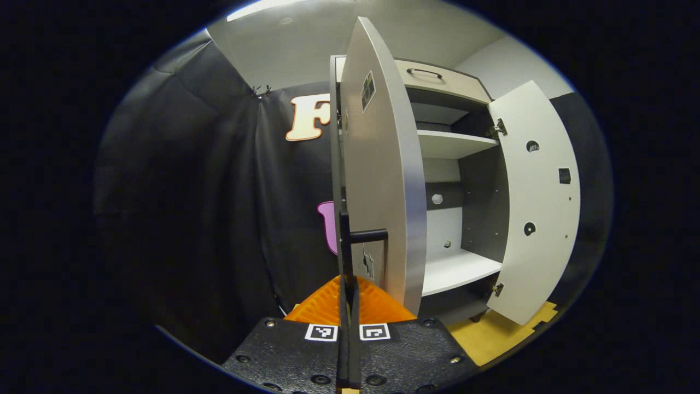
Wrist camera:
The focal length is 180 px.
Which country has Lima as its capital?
Peru
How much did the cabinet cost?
The photo can't show what the cabinet cost.
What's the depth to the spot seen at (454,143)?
It's about 0.181 m away.
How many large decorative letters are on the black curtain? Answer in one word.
Two
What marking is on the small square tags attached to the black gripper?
They have a blocky black-and-white pattern, like a coded marker.
